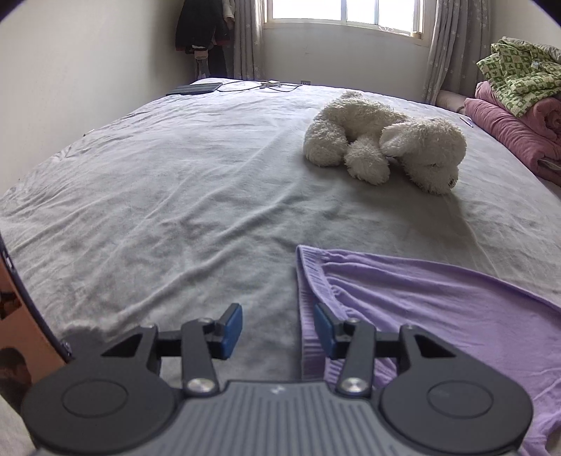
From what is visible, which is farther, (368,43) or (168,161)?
(368,43)

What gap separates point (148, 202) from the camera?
33.0 cm

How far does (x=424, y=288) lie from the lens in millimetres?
220

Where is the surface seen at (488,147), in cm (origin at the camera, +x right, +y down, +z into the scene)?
(72.7, -34.3, 63.4)

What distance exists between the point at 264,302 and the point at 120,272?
0.155 m

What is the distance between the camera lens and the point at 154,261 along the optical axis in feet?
0.810

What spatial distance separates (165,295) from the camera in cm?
21.5

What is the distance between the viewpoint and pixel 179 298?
213 millimetres

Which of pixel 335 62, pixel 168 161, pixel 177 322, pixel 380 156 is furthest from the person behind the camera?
pixel 335 62

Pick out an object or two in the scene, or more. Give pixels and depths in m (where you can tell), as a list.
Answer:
- dark flat tablet-like case [195,88]: 1.085 m
- wrinkled grey sheet [175,175]: 0.388 m
- fluffy cream plush dog [385,140]: 0.350 m
- bright window [344,13]
- lilac knitted garment [438,315]: 0.199 m

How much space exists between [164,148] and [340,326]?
0.516 m

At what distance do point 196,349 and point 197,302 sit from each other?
5.50 inches

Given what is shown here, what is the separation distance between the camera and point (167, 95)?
1056 mm

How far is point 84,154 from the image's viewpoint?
1.703 ft

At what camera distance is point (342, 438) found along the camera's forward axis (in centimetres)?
4.0

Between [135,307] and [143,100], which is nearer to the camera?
[135,307]

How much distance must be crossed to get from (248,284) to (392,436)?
19.4 centimetres

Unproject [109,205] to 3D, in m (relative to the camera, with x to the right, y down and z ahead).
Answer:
(-0.249, -0.062, 0.329)
